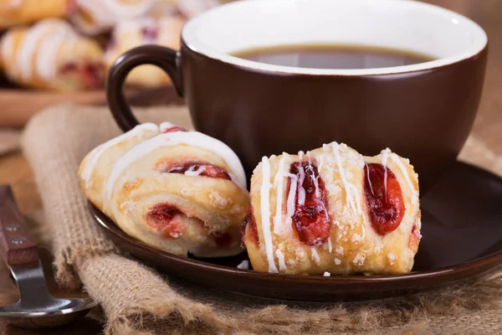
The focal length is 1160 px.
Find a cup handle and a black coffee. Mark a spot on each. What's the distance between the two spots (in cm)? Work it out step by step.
Cup handle: at (127, 66), depth ≈ 46.0 cm
Black coffee: at (333, 56), depth ≈ 47.5 cm
Offset across the image ≈ 8.3 cm
Depth offset = 47.5 - 46.0 = 1.5 cm
Straight-line distance = √(offset across the image² + depth offset²) = √(8.3² + 1.5²) = 8.4 cm
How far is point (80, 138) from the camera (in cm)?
52.9
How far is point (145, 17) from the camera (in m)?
0.689
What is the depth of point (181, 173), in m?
0.402
